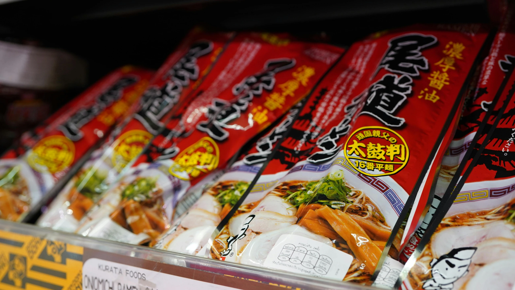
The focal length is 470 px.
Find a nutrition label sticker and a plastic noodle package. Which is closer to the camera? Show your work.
Nutrition label sticker: pixel (308, 258), depth ≈ 28.3 cm
Plastic noodle package: pixel (355, 157), depth ≈ 32.3 cm
Comparison: 28.3 < 32.3
Answer: nutrition label sticker
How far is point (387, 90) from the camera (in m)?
0.358
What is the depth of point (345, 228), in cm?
29.4
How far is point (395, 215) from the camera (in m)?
0.300
